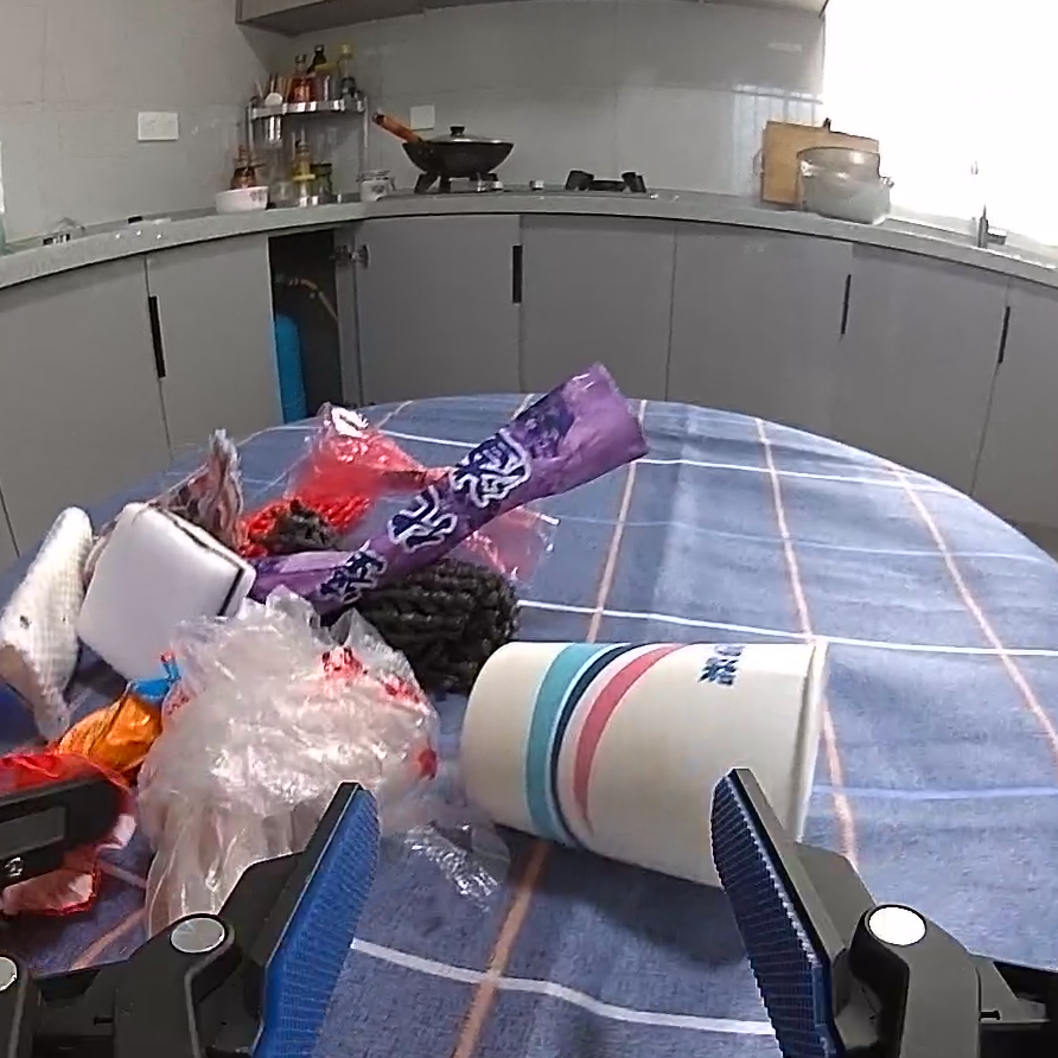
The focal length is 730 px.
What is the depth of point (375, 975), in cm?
15.1
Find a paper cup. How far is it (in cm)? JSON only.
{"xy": [643, 756], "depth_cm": 16.1}
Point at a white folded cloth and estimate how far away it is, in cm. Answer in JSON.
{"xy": [44, 601], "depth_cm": 21.9}
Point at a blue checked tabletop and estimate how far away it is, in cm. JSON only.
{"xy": [963, 661], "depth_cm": 26.8}
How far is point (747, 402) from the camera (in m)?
1.752
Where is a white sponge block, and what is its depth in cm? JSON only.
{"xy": [163, 601], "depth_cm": 23.1}
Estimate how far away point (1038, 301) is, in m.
1.405
